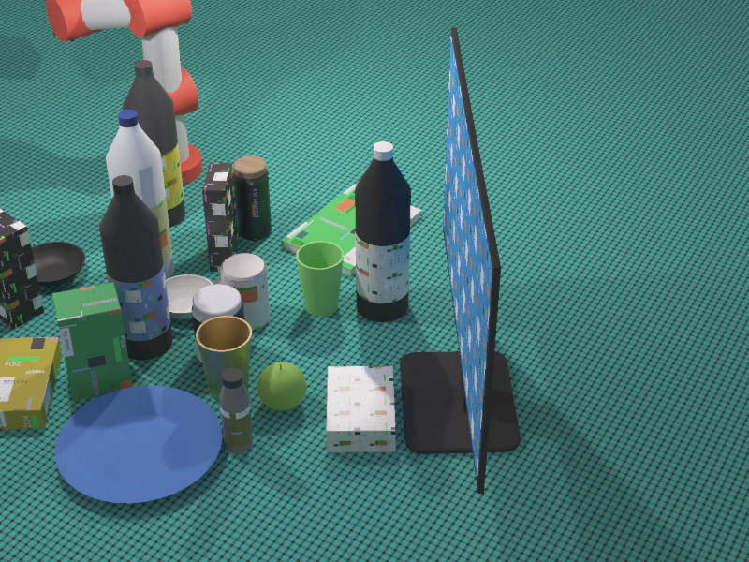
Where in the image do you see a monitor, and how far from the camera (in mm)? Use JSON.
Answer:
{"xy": [474, 314], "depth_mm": 1651}

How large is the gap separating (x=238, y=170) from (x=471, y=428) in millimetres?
727

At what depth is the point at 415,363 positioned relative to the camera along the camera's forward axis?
201.7 cm

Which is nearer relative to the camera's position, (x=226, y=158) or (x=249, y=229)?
(x=249, y=229)

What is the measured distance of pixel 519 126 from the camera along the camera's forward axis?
2.610m

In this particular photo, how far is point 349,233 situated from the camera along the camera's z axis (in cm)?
228.6

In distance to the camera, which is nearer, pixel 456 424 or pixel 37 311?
pixel 456 424

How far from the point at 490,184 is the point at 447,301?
0.368 metres

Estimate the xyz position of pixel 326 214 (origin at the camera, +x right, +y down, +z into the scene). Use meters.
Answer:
(-0.088, -0.120, 2.332)

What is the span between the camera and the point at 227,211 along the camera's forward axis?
7.046ft

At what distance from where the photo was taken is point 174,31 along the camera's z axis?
2.277m

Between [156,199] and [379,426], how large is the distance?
1.835 ft

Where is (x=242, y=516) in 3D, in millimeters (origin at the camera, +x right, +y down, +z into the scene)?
(-182, 327, 1778)

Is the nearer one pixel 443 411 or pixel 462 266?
pixel 462 266

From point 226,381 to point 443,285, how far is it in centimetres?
52.8

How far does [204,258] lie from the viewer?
2252 mm

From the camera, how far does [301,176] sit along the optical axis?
8.080 feet

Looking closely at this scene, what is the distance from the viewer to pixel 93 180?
245.2cm

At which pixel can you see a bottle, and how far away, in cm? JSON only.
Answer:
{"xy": [137, 271], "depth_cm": 193.3}
